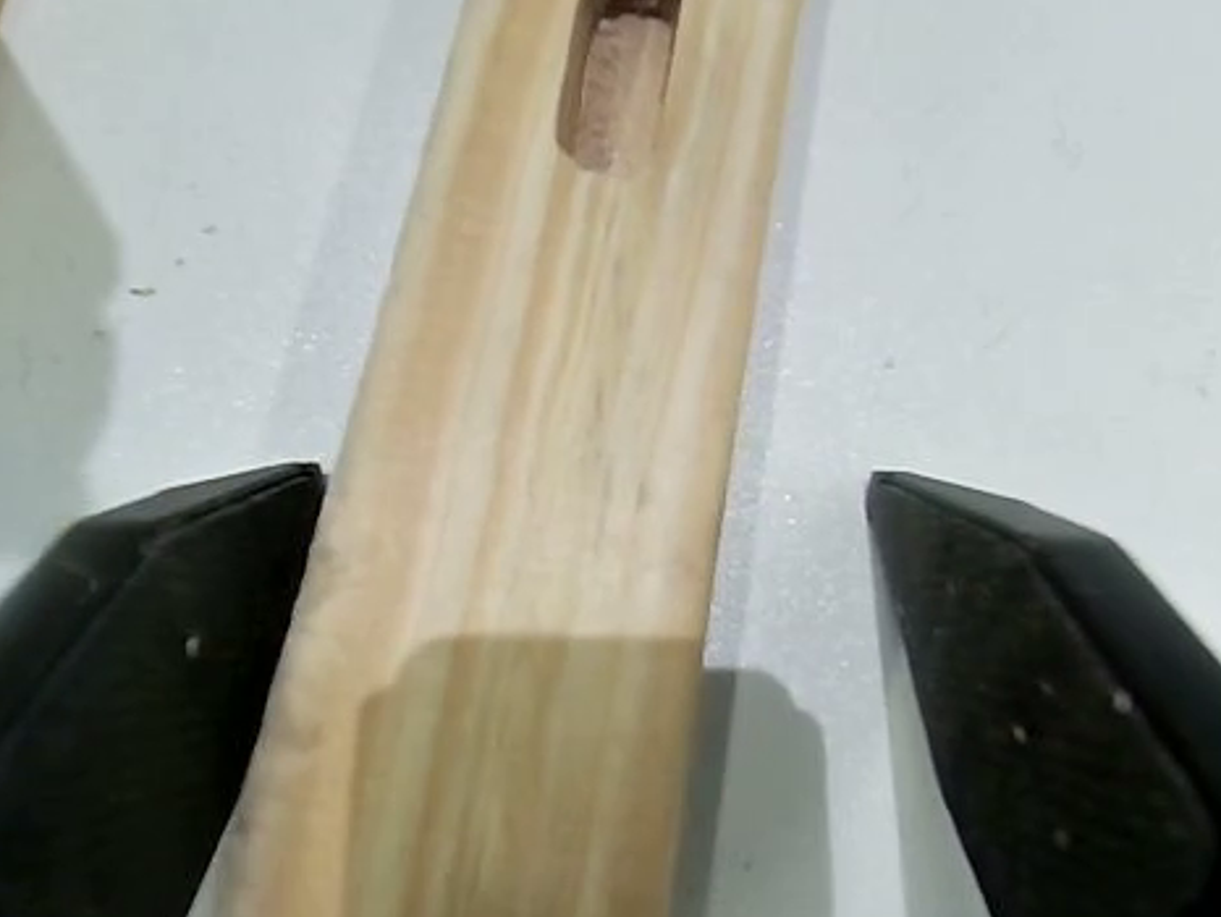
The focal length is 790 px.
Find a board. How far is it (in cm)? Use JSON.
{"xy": [457, 829], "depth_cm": 7.0}
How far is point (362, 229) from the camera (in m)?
0.11
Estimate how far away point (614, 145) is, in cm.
9.5
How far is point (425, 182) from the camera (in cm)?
8.9
